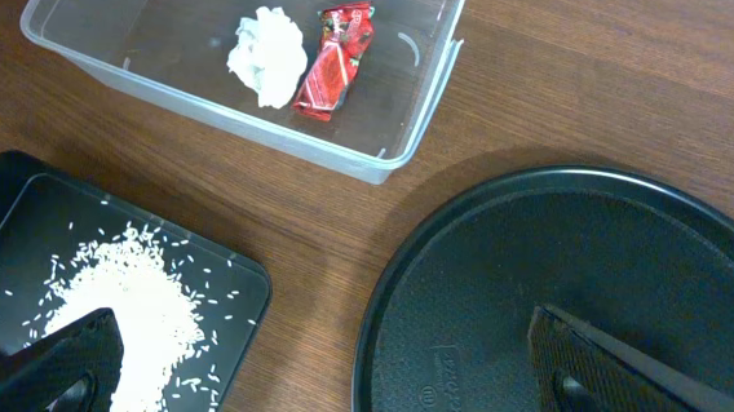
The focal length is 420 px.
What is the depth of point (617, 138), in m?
0.38
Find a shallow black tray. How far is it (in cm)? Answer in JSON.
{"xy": [587, 239], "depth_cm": 35.2}
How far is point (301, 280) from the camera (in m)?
0.36
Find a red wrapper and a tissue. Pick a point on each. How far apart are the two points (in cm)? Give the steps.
Red wrapper: at (345, 18), depth ≈ 38.9 cm
Tissue: at (268, 56), depth ≈ 36.9 cm
Difference in the image plane ≈ 8.0 cm
Depth difference = 38.9 - 36.9 = 2.0 cm
Distance = sqrt(difference in the image plane^2 + depth difference^2) = sqrt(8.0^2 + 2.0^2) = 8.2 cm
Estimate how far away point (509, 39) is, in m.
0.41
